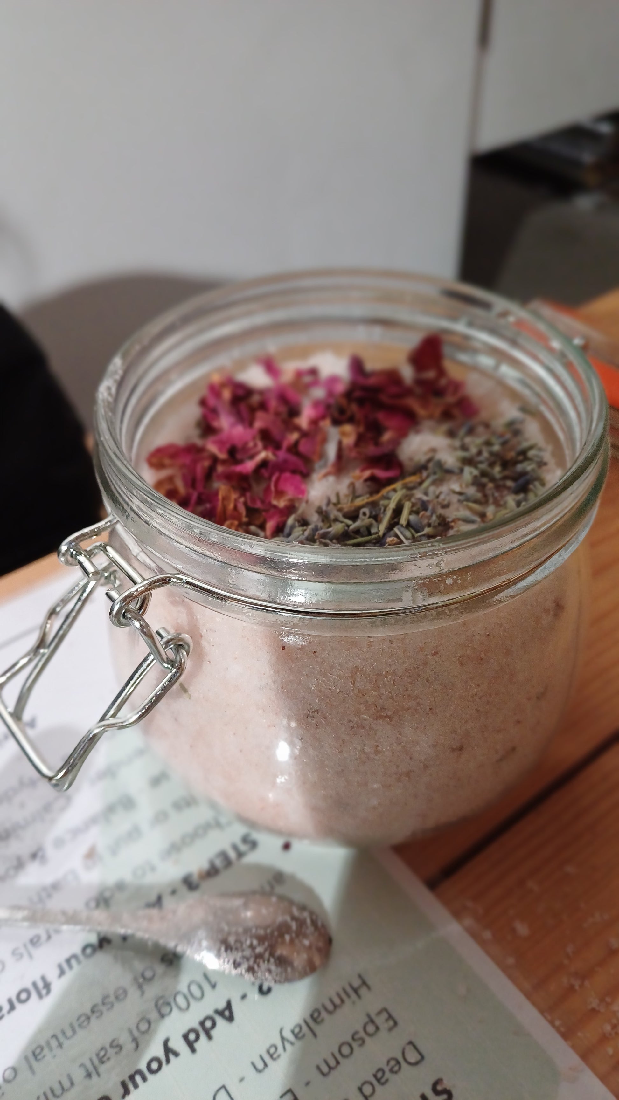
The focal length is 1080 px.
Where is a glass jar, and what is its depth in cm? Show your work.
Location: (356, 623)
Endpoints: (330, 275), (382, 843)
Size in the image = √((382 - 330)² + (843 - 275)²) = 570 px
Actual size ≈ 10.9 cm
Distance from the camera = focal length · actual size / size in the image = 1080 · 10.9 / 570 = 20.7 cm
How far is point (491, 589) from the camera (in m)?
0.20
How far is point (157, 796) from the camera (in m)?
0.26
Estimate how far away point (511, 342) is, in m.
0.27
